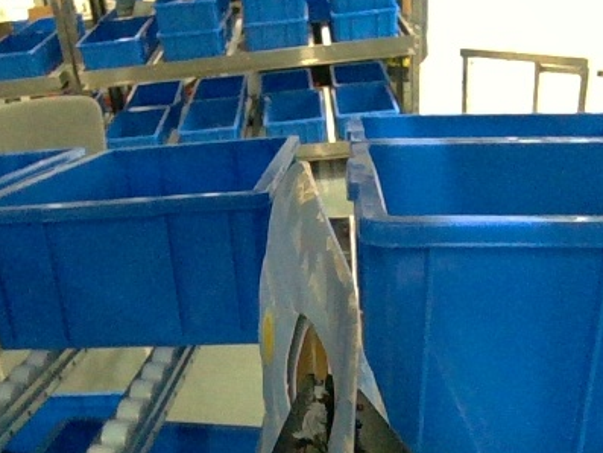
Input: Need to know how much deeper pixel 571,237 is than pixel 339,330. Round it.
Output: 26 cm
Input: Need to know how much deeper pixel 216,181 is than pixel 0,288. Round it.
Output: 37 cm
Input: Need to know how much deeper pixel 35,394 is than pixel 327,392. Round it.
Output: 55 cm
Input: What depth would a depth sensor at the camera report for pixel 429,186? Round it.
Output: 71 cm
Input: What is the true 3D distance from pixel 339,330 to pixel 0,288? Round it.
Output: 66 cm
